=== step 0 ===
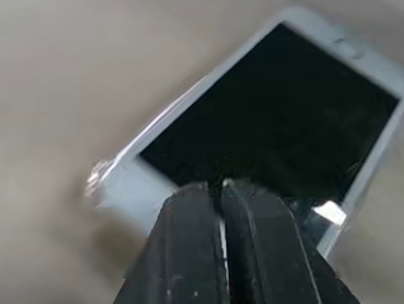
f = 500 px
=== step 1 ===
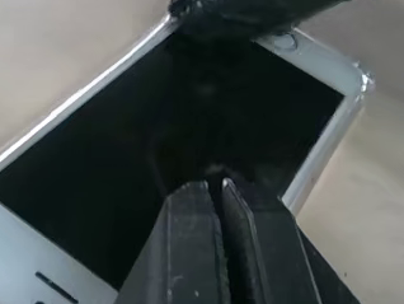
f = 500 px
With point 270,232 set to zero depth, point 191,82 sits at 0.065 metres.
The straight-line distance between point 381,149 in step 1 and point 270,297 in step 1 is 0.095 metres.
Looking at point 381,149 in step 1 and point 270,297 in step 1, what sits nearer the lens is point 270,297 in step 1.
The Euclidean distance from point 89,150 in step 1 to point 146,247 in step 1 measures 0.045 metres.
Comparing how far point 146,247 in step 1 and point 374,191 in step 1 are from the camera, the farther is point 374,191 in step 1.
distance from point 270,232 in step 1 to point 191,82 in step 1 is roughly 0.073 metres
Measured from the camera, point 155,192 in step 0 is 0.123 metres away.
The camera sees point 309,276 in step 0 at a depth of 0.066 metres.
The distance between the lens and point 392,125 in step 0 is 0.177 metres.
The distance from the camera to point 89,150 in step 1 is 0.116 metres.
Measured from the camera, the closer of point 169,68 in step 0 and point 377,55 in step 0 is point 169,68 in step 0.
